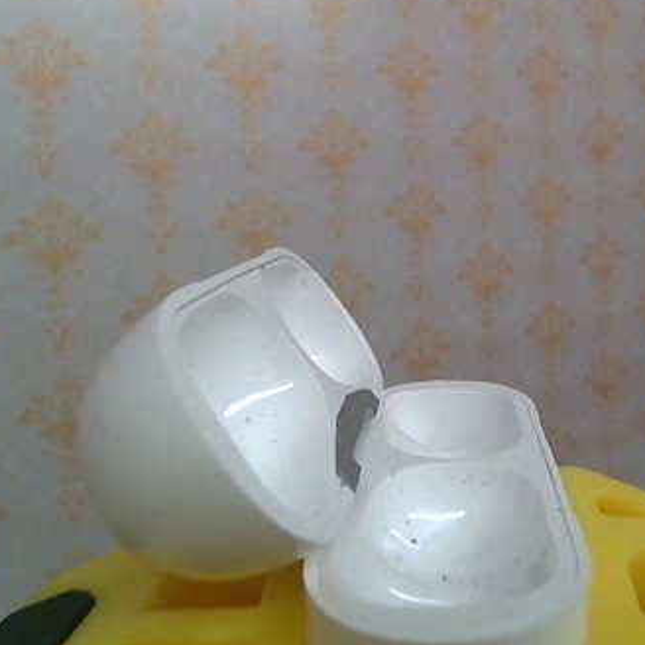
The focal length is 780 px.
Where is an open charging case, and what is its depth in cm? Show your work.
Position in the image: (447, 539)
Endpoints: (112, 351), (585, 640)
Apparent span = √((585 − 112)² + (640 − 351)²) = 554 px
True span ≈ 4.2 cm
Depth = focal length × true span / apparent span = 780 × 4.2 / 554 = 5.9 cm
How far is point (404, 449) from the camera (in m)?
0.080
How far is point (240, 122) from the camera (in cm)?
59.7
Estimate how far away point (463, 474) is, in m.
0.070
